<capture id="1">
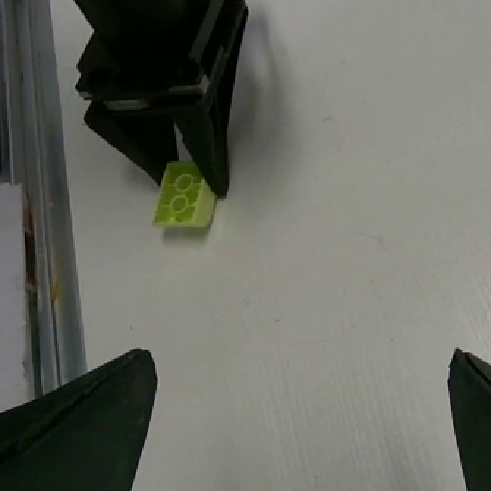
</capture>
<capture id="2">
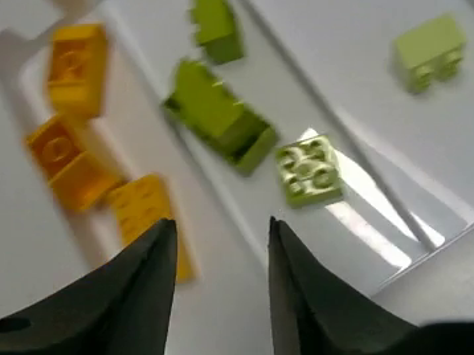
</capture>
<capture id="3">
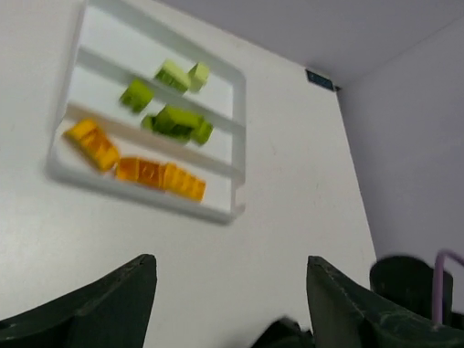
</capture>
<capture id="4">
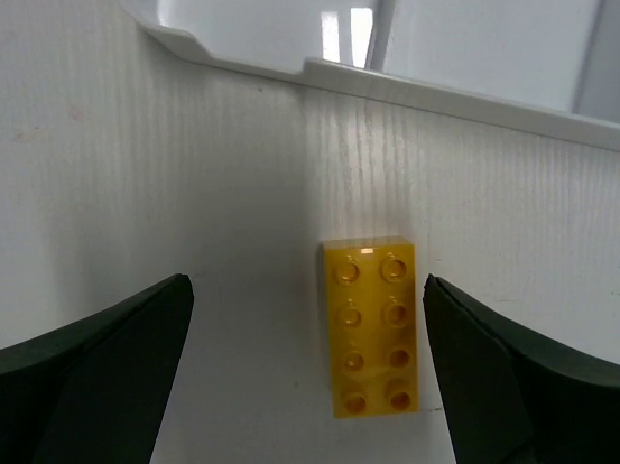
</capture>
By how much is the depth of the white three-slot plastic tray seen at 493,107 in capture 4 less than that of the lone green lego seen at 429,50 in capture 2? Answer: 12.2 cm
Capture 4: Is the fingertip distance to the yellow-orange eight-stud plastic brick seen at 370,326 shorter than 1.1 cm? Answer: Nope
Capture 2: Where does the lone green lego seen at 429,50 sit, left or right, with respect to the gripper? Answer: Right
